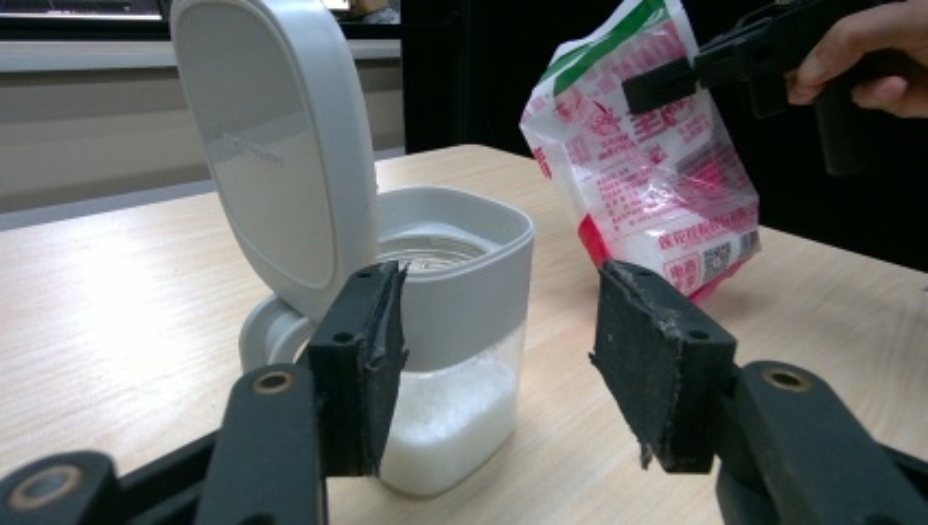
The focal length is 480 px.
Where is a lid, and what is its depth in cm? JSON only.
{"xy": [265, 64], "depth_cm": 9.9}
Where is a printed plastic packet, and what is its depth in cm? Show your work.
Location: (646, 169)
Edges: (559, 190), (722, 126)
Span in pixels = √((722 − 559)² + (190 − 126)²) = 175 px
Actual span ≈ 11.0 cm
Distance from the camera = focal length × actual span ÷ span in pixels = 480 × 11.0 ÷ 175 = 30.2 cm
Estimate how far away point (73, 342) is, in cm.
27.2
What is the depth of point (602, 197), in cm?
30.6
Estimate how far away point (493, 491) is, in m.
0.19
